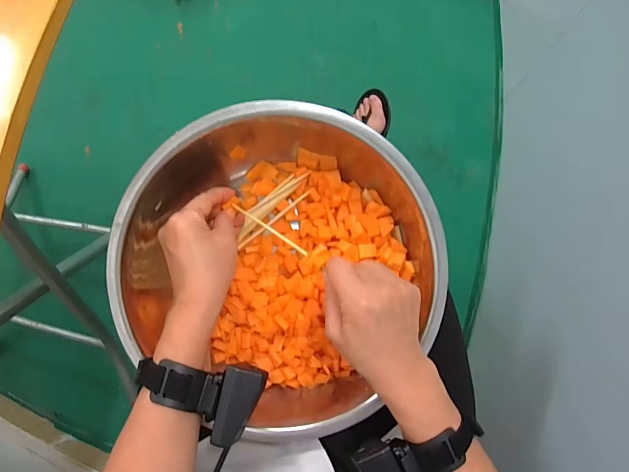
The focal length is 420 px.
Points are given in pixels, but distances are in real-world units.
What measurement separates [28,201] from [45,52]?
904 millimetres

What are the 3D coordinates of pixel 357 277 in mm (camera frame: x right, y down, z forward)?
(33, 31, 314)

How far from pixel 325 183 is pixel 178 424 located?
0.853 ft

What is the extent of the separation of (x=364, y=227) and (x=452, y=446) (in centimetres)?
21.3

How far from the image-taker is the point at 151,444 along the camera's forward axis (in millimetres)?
268

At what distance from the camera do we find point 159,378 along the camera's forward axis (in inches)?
11.39

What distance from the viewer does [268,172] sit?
16.55 inches

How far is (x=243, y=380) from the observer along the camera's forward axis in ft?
1.015

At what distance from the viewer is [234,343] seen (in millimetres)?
402

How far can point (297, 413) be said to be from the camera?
0.420m

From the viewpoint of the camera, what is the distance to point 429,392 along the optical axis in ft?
1.014

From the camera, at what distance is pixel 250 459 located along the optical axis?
352mm

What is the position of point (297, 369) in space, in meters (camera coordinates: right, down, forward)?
(-0.015, 0.130, 0.400)

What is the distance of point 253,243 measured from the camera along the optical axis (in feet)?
1.387

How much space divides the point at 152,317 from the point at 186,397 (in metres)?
0.110

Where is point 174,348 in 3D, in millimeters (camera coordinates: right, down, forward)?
(-105, 85, 299)

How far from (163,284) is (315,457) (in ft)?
0.706

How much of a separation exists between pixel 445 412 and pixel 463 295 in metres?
0.718
